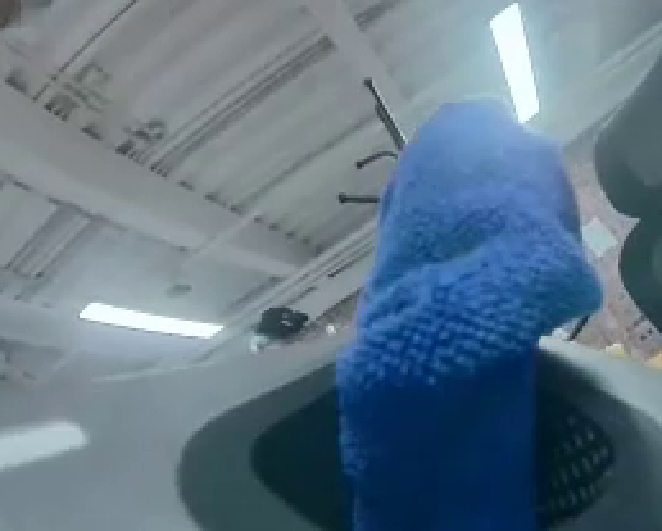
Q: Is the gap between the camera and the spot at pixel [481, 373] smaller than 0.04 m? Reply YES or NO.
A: NO
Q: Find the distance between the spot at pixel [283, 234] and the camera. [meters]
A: It's 3.59 m away.
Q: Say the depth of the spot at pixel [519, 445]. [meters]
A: That's 0.08 m.
